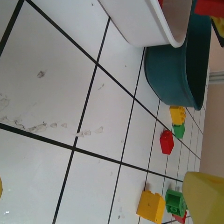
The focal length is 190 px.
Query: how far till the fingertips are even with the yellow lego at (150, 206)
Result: The yellow lego at (150, 206): 13.1cm.
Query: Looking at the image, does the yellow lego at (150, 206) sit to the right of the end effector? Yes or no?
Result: yes
